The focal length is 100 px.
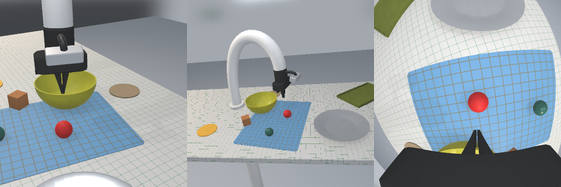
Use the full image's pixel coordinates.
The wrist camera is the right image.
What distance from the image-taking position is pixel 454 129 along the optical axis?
0.24m

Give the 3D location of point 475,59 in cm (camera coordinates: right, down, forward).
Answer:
(1.8, -7.3, 20.2)

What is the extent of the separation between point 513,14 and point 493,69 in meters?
0.15

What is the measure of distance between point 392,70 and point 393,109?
0.12m

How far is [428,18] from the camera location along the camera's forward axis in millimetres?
187

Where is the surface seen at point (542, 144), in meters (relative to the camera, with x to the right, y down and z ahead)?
(0.263, 0.182, 0.237)

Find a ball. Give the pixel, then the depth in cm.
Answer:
(478,102), 17.6 cm

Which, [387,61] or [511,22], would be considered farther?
[387,61]

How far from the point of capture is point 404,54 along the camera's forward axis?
0.690 ft

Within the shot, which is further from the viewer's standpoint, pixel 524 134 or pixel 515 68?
pixel 524 134

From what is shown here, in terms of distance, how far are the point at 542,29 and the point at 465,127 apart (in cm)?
34.3

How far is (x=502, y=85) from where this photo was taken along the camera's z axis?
209 millimetres

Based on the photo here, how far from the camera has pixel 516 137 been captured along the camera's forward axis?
0.23 metres

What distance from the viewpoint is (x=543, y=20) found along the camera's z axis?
0.16 m

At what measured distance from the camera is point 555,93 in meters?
0.20

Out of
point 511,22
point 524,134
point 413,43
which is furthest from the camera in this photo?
point 524,134

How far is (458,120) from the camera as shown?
233mm

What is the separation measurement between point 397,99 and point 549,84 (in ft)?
1.42
